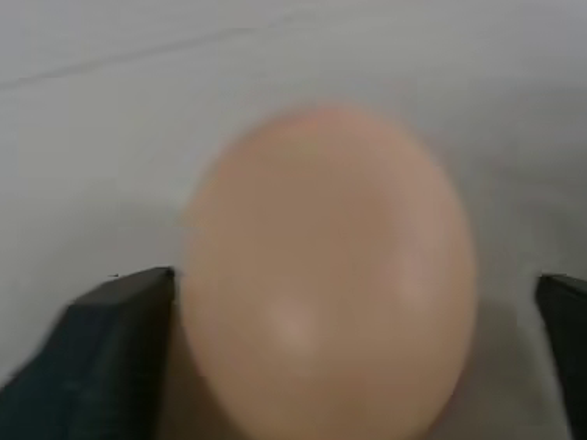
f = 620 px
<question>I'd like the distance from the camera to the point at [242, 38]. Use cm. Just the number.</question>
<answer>15.3</answer>
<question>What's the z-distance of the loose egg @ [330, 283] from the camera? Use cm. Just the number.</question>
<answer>7.1</answer>
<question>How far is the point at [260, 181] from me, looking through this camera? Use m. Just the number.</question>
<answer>0.081</answer>
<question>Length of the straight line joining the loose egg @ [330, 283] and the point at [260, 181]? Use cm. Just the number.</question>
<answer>1.8</answer>
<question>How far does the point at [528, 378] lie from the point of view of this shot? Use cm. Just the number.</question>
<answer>9.2</answer>
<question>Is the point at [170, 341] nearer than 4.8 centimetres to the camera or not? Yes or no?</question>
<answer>no</answer>
